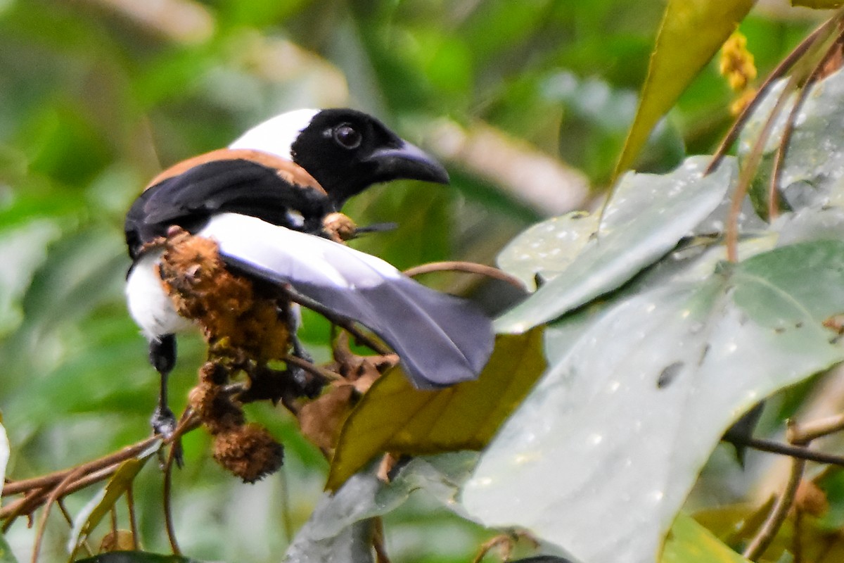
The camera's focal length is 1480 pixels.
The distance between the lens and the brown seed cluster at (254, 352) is 23.2 inches.
